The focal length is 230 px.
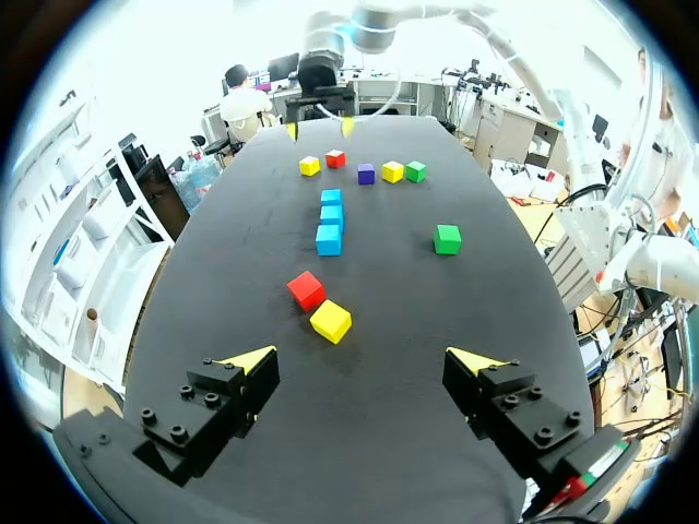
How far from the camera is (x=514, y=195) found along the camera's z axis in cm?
166.5

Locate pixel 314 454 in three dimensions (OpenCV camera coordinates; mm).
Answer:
(-46, 186, 168)

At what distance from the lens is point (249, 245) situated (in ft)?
1.116

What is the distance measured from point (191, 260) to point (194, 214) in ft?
0.501

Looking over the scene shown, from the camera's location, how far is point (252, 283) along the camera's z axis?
29.5cm

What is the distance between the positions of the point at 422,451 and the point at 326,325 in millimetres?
166

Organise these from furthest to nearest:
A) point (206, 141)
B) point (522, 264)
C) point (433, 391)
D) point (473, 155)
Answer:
point (206, 141), point (473, 155), point (522, 264), point (433, 391)

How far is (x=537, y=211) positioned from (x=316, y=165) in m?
2.064

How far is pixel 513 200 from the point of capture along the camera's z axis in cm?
166.3

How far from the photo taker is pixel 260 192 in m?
0.432

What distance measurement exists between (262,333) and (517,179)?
2.138 metres

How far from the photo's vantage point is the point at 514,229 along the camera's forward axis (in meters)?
0.344

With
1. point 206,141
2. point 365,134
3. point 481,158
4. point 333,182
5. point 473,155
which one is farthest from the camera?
point 206,141

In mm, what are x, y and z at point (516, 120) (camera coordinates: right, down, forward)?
(1328, -1248, 1322)

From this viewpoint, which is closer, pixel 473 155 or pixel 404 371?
pixel 404 371

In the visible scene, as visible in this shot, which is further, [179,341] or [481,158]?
[481,158]

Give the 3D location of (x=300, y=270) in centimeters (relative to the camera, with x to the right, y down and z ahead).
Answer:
(-8.1, 0.4, 30.6)

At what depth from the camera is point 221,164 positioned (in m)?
1.859

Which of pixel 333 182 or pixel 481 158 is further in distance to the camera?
pixel 481 158

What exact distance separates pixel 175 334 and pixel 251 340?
0.138 metres

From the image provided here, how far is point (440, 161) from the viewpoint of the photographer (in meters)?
0.490

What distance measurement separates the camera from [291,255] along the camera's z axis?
12.69 inches

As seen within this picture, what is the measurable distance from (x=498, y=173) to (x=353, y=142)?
1681 mm
